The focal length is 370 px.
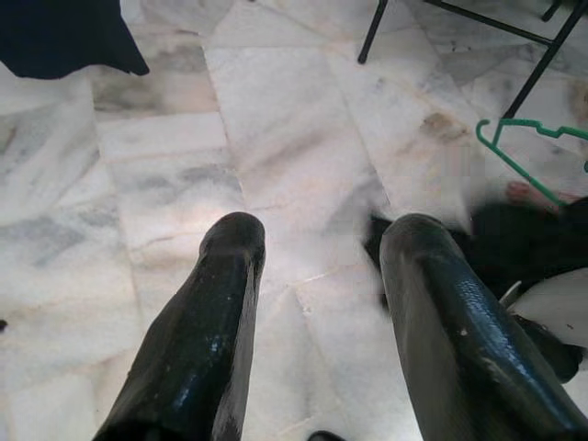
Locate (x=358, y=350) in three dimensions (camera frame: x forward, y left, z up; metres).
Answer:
(0.715, -0.126, -0.244)

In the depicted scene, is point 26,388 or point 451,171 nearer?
point 26,388

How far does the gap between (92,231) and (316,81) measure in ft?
2.163

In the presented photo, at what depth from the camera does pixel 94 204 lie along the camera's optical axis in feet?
2.687

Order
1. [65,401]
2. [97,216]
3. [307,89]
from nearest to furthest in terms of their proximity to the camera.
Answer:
[65,401] → [97,216] → [307,89]

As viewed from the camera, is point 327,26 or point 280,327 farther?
point 327,26

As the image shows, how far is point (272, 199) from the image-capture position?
836 millimetres

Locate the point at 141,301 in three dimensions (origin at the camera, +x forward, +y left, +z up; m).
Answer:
(0.743, 0.310, -0.155)

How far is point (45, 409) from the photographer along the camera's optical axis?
668 mm

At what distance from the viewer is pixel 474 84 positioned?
3.188 ft

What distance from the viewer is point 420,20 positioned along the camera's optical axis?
105.0cm

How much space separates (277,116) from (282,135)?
5.9cm

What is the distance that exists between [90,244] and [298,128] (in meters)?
0.545

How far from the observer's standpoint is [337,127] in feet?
2.999

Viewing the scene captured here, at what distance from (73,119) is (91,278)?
1.388 feet

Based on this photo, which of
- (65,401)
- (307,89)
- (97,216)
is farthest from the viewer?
(307,89)

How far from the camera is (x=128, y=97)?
0.930 metres

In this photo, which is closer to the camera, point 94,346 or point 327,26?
point 94,346

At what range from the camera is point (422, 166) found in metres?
0.882

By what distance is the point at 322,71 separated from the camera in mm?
976

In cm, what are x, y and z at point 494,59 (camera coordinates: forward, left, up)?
(100.3, -55.6, 46.2)

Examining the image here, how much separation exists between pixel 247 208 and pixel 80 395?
48.4 cm

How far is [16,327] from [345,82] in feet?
3.051
